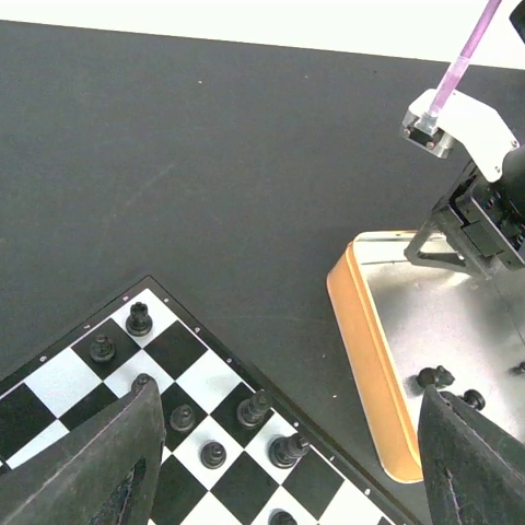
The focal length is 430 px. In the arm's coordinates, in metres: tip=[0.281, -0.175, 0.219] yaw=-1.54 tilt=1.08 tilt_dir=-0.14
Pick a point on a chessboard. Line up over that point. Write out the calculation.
Chessboard: pixel (143, 333)
Where the gripper would land: (195, 501)
Gap right in the image ≈ -0.048 m
Gap up in the image ≈ 0.099 m
Image right, in the arm's axes = (cos(yaw), sin(yaw)) = (cos(-1.54), sin(-1.54)) = (0.031, -1.000)
Image up, in the arm's axes = (-sin(yaw), cos(yaw)) = (1.000, 0.031)
Move = gap right * image right + gap up * image up = -0.048 * (0.031, -1.000) + 0.099 * (1.000, 0.031) = (0.098, 0.051) m
Goal = tip + move = (0.281, -0.175) + (0.098, 0.051) = (0.379, -0.124) m
Distance to move = sqrt(0.098^2 + 0.051^2) = 0.110 m
Lined up before the move (within 0.02 m)? 0.110 >= 0.02, so no
